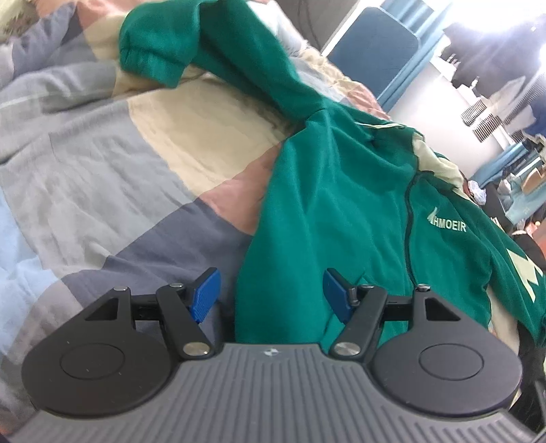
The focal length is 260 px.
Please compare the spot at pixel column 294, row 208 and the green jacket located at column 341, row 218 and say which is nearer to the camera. The spot at pixel column 294, row 208
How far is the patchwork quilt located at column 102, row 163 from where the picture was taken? 19.9 cm
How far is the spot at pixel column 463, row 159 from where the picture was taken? 197.7 cm
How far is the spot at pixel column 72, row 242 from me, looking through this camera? 15.1 cm
